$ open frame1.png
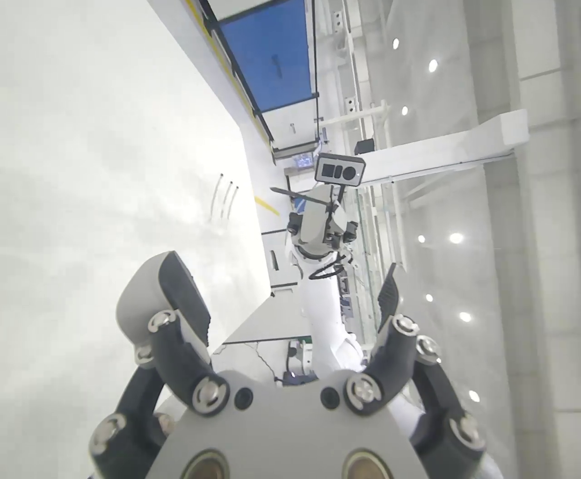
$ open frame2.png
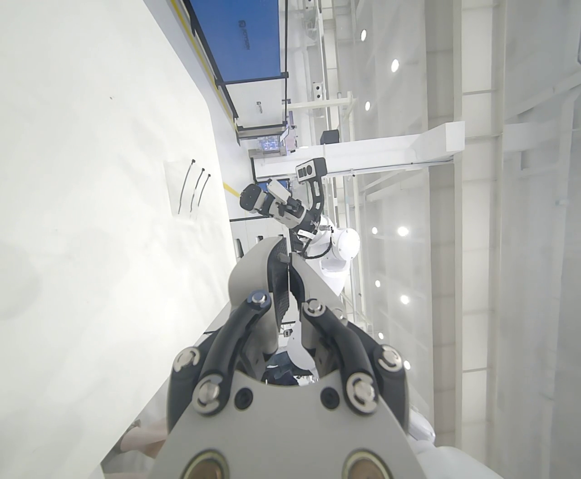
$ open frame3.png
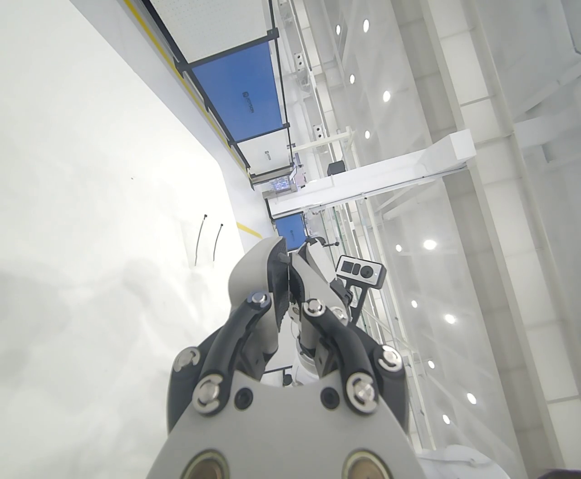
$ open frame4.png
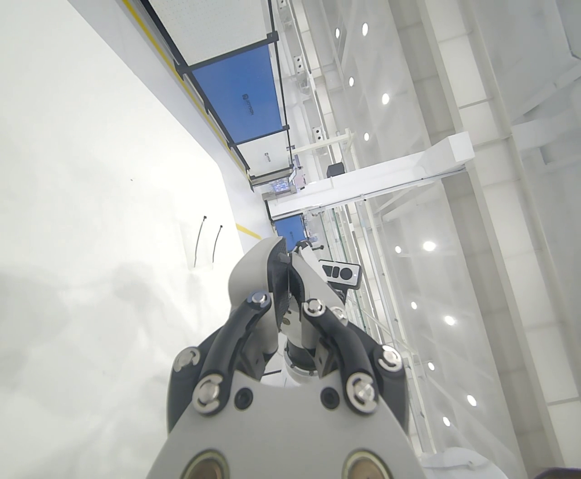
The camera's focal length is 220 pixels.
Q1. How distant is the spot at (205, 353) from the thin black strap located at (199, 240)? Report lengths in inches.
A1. 16.9

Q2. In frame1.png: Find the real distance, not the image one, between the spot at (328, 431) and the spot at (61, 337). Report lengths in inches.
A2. 8.7

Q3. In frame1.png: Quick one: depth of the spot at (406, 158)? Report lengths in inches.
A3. 104.7

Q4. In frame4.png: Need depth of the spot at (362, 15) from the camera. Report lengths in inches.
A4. 126.5

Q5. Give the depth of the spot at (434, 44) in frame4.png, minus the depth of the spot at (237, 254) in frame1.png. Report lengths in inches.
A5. 61.9

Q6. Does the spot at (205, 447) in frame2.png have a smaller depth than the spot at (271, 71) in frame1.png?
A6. Yes.

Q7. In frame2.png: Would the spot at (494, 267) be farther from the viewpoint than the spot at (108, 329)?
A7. Yes.

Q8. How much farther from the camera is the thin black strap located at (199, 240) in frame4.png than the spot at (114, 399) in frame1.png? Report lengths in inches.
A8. 10.9

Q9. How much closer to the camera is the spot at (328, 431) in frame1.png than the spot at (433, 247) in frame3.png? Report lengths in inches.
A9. 125.7

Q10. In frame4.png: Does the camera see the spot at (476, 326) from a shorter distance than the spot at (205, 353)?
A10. No.

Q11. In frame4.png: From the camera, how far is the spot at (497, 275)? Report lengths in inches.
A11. 93.6

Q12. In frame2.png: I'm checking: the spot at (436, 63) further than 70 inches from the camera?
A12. Yes.

